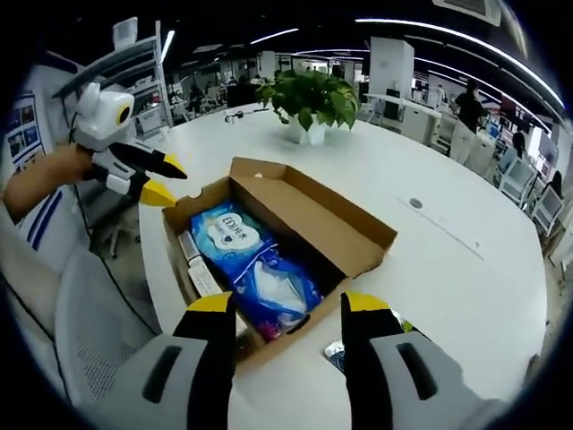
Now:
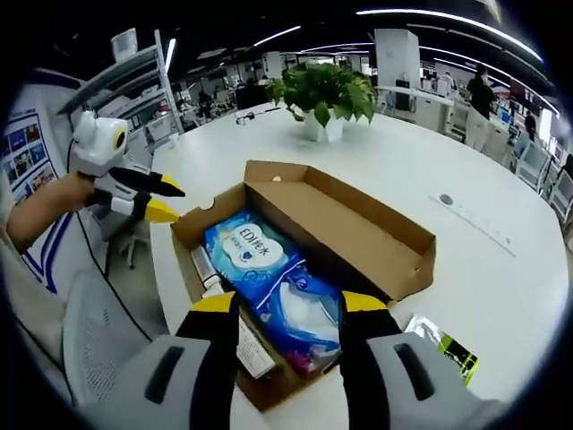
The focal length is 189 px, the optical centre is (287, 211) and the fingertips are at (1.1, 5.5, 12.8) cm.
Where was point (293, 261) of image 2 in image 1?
[266, 245]
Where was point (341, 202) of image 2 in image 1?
[314, 200]
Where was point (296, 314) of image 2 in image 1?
[267, 288]
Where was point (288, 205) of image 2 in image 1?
[267, 199]
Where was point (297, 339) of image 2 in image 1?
[266, 307]
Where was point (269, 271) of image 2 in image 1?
[246, 253]
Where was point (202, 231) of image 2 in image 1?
[189, 218]
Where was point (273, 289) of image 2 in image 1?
[249, 267]
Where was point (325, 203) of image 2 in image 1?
[300, 199]
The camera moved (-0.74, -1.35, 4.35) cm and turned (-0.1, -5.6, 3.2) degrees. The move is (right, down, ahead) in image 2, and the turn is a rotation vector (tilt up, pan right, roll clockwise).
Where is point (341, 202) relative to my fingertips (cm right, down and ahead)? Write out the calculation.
In image 1: (314, 200)
Lens distortion: small
Without the rotation = (314, 200) rotated by (0.1, 5.6, -3.2) degrees = (332, 197)
Shift in x = 332 - 341 = -9 px, too small to triangulate
Estimated depth ~ 34.8 cm
Right of the camera ~ 10.2 cm
Down from the camera ~ -1.7 cm
From the fingertips = (right, down, depth) - fingertips = (10.2, -1.7, 34.8) - (1.1, 5.5, 12.8) = (9.1, -7.2, 22.0) cm
Between the fingers? no
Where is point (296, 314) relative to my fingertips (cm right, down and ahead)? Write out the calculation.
In image 1: (267, 288)
Lens distortion: too large to triangulate
Estimated depth ~ 17.8 cm
Right of the camera ~ 1.0 cm
Down from the camera ~ 10.9 cm
From the fingertips = (right, down, depth) - fingertips = (1.0, 10.9, 17.8) - (1.1, 5.5, 12.8) = (-0.1, 5.4, 5.0) cm
Between the fingers? no
